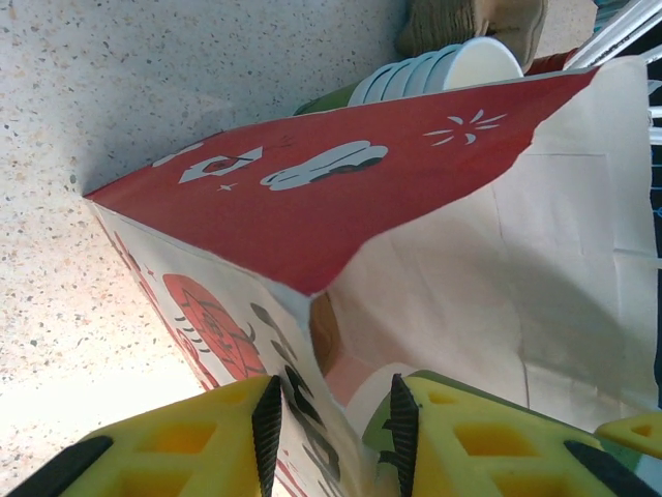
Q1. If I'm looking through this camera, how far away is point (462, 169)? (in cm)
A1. 9.1 cm.

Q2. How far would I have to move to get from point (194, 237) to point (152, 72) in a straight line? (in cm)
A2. 21.2 cm.

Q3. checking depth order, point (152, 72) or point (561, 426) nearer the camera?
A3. Point (561, 426).

